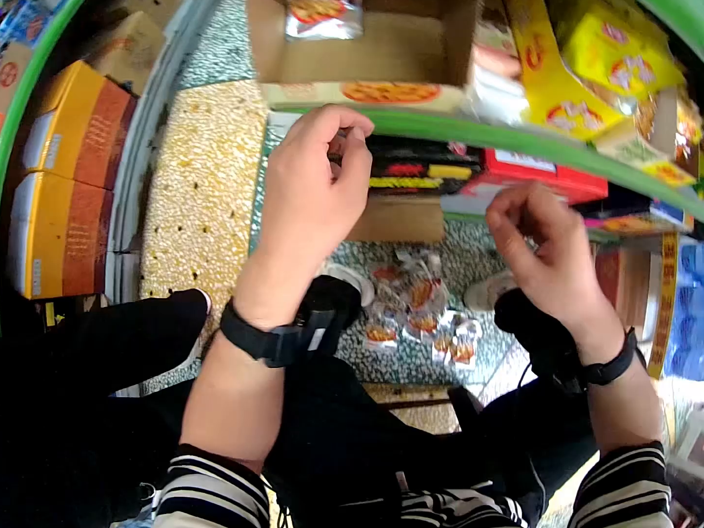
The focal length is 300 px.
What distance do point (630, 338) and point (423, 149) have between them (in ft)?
1.106

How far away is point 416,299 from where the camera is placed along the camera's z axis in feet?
2.223

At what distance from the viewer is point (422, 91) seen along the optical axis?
0.784 feet

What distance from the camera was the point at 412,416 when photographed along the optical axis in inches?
29.48

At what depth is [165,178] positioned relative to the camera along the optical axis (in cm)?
75.6

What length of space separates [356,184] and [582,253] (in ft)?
0.567

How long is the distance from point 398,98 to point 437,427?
0.818m

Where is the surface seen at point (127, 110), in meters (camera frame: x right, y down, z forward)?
(-0.635, -0.430, 0.583)

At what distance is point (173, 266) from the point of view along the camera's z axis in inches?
30.05

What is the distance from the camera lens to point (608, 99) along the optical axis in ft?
0.552

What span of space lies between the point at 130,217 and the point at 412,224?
0.775m

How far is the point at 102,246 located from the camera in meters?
0.591

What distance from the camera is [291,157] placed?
0.596 feet

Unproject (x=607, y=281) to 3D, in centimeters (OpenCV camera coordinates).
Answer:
(71.2, 4.7, 61.1)

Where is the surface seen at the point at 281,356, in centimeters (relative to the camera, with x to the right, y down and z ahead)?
(-5.6, 7.3, 22.4)

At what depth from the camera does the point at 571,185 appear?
0.377m
